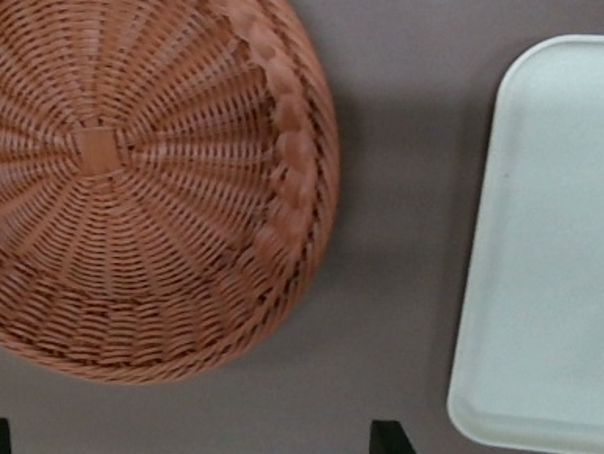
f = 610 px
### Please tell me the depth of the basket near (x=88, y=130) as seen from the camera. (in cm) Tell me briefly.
The distance from the camera to the basket near (x=88, y=130) is 36.6cm.

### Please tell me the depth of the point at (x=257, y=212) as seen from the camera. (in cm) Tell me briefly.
The distance from the camera to the point at (x=257, y=212) is 37.8cm.

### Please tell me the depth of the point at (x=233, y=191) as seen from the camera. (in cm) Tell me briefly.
The distance from the camera to the point at (x=233, y=191) is 37.4cm.

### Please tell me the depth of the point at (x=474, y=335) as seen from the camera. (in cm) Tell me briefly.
The distance from the camera to the point at (x=474, y=335) is 40.5cm.

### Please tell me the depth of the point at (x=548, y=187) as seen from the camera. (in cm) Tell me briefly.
The distance from the camera to the point at (x=548, y=187) is 36.6cm.

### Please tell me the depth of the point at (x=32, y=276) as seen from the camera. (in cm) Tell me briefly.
The distance from the camera to the point at (x=32, y=276) is 41.0cm.

